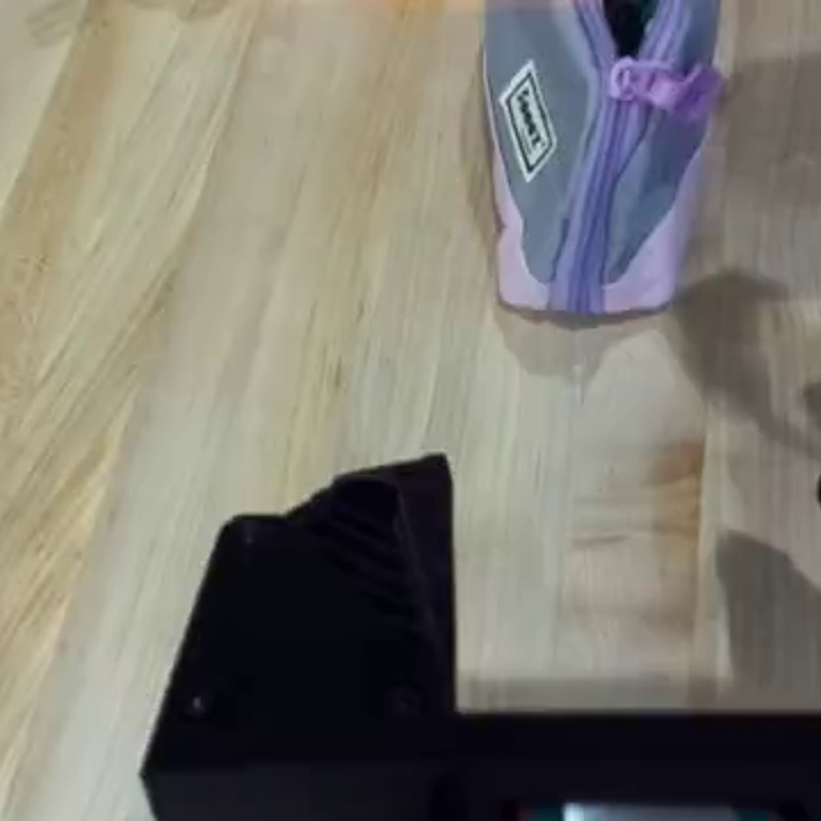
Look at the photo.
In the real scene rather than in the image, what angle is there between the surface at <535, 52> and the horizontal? 59 degrees
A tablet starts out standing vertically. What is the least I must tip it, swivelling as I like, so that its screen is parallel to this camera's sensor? 68 degrees
